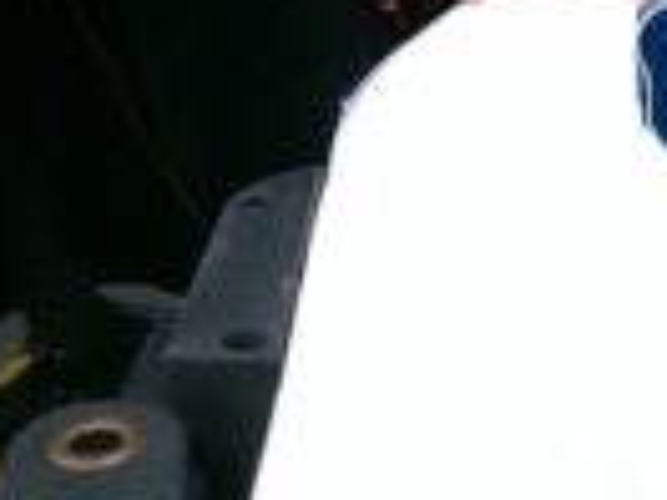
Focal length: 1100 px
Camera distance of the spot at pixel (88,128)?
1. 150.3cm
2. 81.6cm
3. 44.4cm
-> 1. 150.3cm
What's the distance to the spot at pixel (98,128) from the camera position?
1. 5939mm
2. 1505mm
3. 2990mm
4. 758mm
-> 2. 1505mm
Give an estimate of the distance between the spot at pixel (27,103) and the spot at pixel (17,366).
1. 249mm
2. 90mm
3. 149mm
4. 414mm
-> 4. 414mm
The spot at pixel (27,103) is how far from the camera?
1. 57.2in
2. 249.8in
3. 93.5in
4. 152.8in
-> 1. 57.2in
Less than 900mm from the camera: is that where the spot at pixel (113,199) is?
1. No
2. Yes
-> 1. No
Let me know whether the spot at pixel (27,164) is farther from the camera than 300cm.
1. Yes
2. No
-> 2. No
